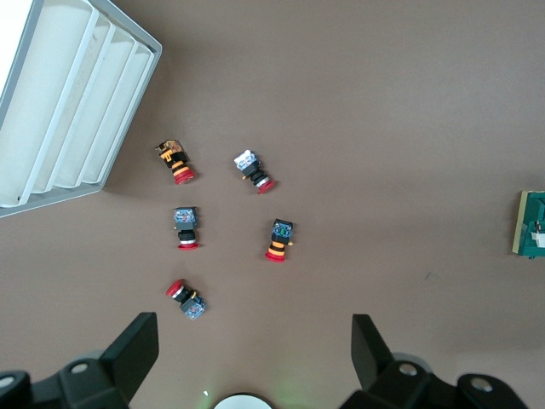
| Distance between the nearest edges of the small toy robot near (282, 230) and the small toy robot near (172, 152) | 7 in |
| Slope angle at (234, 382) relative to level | 0 degrees |
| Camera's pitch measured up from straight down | 11 degrees |
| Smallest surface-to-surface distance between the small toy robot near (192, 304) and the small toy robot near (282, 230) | 6 in |
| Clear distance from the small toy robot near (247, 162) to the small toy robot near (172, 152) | 3 in |
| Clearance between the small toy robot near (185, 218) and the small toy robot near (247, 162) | 4 in |
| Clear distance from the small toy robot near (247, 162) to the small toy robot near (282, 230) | 2 in |
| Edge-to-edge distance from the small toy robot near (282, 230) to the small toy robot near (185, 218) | 5 in |
